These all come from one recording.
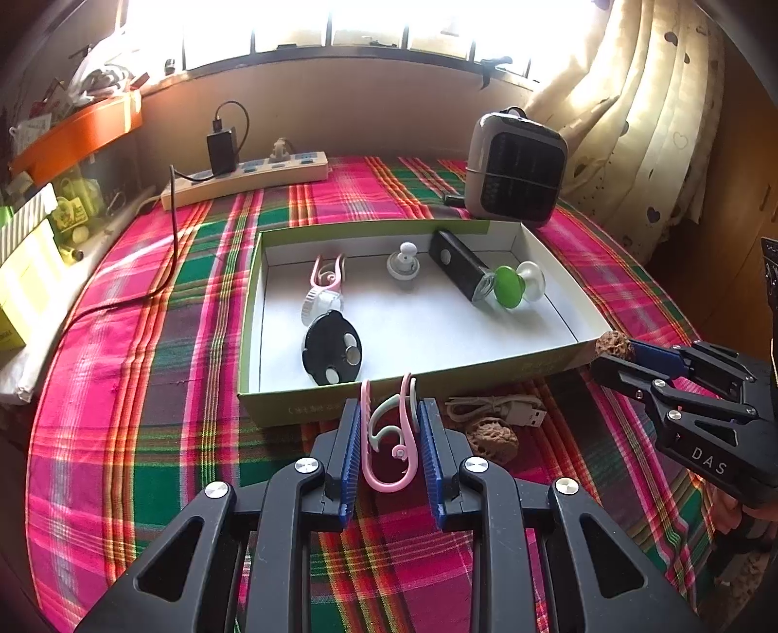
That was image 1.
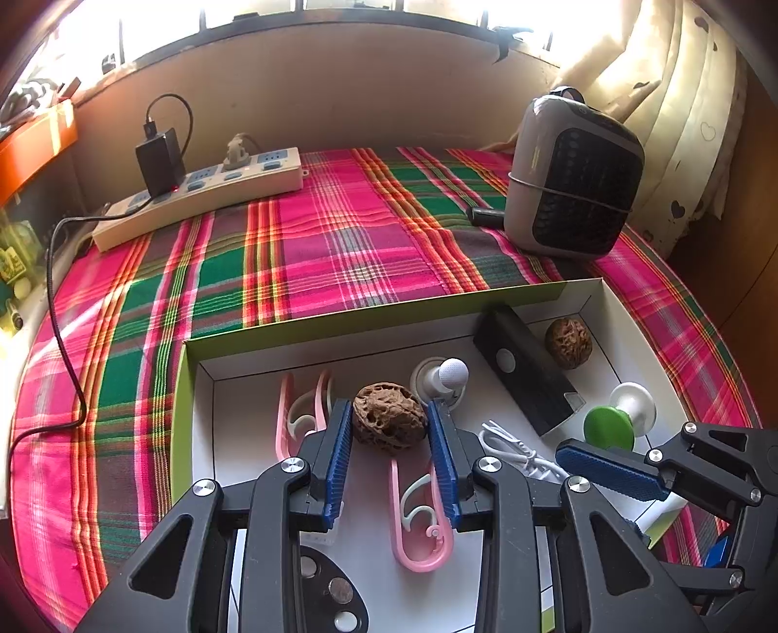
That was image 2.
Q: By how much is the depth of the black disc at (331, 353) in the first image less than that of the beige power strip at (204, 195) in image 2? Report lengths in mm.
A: 76 mm
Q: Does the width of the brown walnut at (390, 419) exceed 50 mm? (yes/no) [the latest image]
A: no
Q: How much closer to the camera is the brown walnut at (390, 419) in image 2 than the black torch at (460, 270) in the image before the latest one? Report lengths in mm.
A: 123 mm
